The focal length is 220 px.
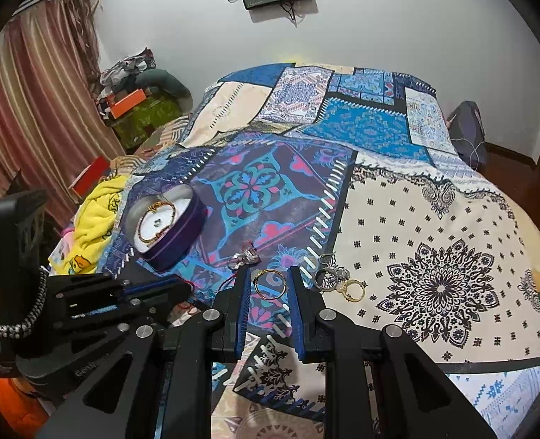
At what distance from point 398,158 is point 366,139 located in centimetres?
11.2

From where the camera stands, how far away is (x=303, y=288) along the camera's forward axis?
9.7 centimetres

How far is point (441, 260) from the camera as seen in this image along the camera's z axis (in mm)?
146

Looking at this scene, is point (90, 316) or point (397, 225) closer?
point (90, 316)

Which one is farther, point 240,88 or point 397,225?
point 240,88

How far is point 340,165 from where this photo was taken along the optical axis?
0.245 m

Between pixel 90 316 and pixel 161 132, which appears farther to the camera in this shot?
pixel 161 132

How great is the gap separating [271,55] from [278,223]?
140.6cm

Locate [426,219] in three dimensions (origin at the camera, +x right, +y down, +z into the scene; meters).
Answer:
(0.159, 0.000, 0.179)

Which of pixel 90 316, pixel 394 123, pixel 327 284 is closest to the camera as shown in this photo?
pixel 90 316

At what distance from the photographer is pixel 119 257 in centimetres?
24.1

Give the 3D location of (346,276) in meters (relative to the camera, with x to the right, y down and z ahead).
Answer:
(0.068, 0.051, 0.181)

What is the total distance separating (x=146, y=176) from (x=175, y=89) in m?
1.404

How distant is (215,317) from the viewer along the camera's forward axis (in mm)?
75

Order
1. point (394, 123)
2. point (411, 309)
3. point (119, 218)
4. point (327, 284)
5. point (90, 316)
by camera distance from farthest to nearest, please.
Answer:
point (394, 123) → point (119, 218) → point (327, 284) → point (411, 309) → point (90, 316)

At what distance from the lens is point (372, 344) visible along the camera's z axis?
0.063 meters

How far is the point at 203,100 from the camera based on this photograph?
61.0cm

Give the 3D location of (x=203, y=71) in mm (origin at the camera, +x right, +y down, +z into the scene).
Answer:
(-494, -1120, 1318)

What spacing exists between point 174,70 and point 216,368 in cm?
192.5

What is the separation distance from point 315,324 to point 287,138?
0.988 ft

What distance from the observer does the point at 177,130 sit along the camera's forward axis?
967mm

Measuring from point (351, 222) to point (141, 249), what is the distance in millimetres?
210

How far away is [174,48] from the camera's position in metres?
1.168
